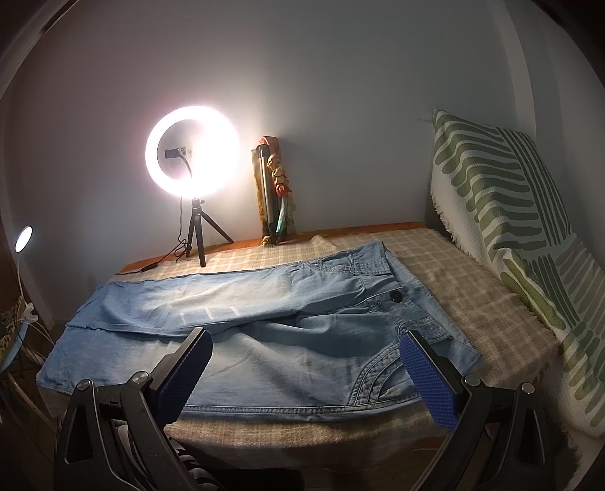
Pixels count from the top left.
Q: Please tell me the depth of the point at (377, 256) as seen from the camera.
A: 521 millimetres
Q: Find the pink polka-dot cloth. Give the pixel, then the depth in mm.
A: no pink polka-dot cloth in view
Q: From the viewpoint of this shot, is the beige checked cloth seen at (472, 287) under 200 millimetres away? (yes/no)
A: no
